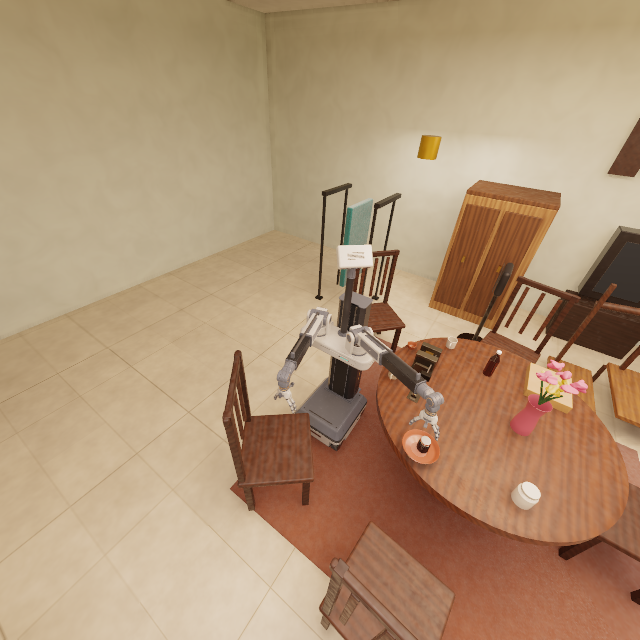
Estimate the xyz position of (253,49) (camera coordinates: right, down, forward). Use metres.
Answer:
(-1.072, -4.359, 4.718)

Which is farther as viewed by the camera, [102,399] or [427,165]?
[427,165]

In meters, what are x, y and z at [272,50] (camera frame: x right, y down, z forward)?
(-0.787, -4.468, 4.853)

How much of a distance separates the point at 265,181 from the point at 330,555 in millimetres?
6084

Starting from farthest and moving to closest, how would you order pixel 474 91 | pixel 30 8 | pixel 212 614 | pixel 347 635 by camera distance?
pixel 474 91, pixel 30 8, pixel 212 614, pixel 347 635

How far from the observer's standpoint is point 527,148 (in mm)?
3671

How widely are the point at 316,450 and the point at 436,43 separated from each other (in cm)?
498.2

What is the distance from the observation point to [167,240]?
15.498 ft

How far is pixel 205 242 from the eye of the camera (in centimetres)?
533.7

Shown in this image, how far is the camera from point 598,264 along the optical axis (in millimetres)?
3577

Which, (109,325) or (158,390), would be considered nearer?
(158,390)

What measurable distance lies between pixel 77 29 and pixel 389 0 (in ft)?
11.871

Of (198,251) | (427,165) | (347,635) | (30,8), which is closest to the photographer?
(347,635)

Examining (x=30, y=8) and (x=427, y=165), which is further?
(x=427, y=165)

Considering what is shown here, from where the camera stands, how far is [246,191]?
18.626ft

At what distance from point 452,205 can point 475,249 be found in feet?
3.671

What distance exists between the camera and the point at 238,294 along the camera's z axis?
4.511 metres

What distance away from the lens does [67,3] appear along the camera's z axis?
2930 millimetres

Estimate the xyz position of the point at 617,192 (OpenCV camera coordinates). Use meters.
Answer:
(3.471, -1.488, 3.416)

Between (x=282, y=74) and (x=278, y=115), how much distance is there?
58.8 centimetres

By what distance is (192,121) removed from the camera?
4353mm

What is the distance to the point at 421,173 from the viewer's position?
4.479 m

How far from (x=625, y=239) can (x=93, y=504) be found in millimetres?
5758
